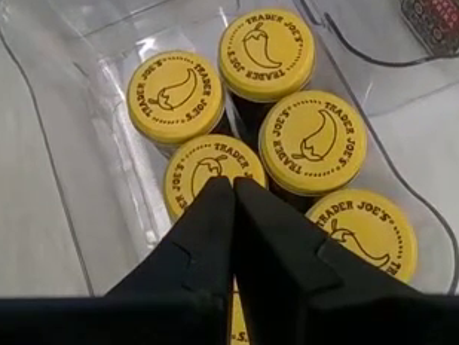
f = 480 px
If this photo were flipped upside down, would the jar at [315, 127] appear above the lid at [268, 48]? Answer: yes
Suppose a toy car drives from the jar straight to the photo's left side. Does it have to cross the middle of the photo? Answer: yes
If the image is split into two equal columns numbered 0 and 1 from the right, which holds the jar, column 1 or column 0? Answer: column 0
